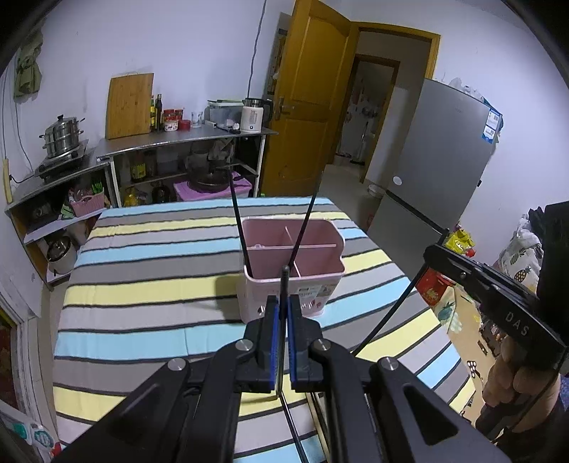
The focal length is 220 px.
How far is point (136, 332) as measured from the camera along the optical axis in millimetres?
265

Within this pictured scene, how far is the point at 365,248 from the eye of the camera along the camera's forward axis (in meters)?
0.53

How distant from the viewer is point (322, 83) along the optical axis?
1452 millimetres

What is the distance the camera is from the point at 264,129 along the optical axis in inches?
55.29

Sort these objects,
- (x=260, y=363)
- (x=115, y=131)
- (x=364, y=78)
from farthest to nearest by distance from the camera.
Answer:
(x=364, y=78)
(x=115, y=131)
(x=260, y=363)

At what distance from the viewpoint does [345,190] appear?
8.755 ft

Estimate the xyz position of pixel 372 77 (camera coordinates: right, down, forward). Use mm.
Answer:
(1460, -2691, 2519)

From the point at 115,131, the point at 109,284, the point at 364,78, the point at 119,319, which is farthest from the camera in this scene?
the point at 364,78

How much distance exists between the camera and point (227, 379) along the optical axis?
6.1 cm

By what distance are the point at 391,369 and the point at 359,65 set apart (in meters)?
3.97

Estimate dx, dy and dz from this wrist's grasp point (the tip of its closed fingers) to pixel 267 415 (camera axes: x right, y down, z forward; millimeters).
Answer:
(-18, 189, 94)

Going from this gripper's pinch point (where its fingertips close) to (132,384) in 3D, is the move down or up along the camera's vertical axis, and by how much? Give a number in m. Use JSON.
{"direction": "down", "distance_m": 0.160}

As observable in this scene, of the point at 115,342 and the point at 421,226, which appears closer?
the point at 115,342

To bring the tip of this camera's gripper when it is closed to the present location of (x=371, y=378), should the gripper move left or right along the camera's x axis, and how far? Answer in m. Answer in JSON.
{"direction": "right", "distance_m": 0.033}

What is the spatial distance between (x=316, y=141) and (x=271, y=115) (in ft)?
2.21

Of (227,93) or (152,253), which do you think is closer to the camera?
(152,253)

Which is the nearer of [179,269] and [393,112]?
[179,269]

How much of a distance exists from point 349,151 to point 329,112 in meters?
2.12

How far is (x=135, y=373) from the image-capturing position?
0.715 ft

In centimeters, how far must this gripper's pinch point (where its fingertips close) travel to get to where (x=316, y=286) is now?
18.3

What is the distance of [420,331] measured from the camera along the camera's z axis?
14.05 inches

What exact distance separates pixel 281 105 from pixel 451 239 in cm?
151.4

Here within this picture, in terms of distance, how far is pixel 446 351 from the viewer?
1.057 ft

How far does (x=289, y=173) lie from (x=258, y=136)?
1.788ft

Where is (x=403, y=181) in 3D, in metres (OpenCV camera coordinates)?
(0.708, -0.365, 1.091)

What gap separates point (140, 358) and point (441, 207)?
4.429 ft

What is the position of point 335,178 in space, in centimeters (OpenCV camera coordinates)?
(75.8, -94.2, 293.8)
